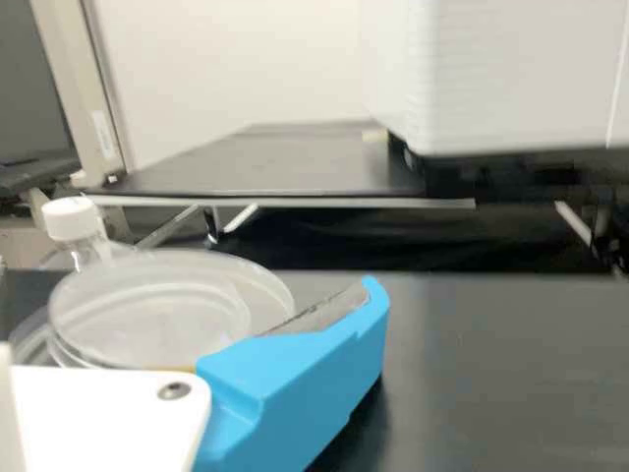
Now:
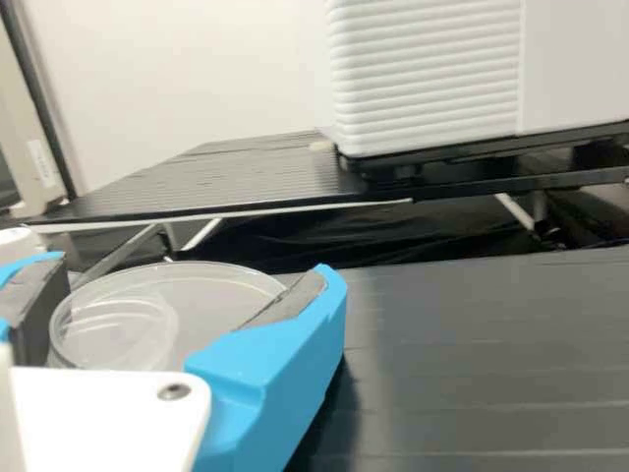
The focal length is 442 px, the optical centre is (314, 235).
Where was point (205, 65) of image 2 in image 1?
[261, 45]
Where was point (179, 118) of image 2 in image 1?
[230, 97]
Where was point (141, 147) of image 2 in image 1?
[190, 123]
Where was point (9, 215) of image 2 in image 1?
[68, 183]
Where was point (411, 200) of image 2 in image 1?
[474, 203]
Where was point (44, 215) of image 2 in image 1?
[102, 187]
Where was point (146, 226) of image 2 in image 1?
[194, 204]
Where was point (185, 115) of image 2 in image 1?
[236, 95]
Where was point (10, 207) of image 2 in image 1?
[70, 176]
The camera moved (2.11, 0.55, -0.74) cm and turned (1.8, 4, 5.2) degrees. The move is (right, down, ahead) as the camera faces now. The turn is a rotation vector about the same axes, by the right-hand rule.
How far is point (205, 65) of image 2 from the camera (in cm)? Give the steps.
Match in image 1: (261, 45)
Lens distortion: small
Without the rotation = (261, 45) rotated by (-1.8, -4, -5.2) degrees = (214, 66)
Disparity in x = 214 − 205 = 9 px, too small to triangulate
Depth ≈ 107.4 cm
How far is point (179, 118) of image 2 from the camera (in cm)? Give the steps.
Match in image 1: (230, 97)
Lens distortion: small
Without the rotation = (230, 97) rotated by (-1.8, -4, -5.2) degrees = (187, 120)
Disparity in x = 187 − 179 = 8 px, too small to triangulate
Depth ≈ 113.3 cm
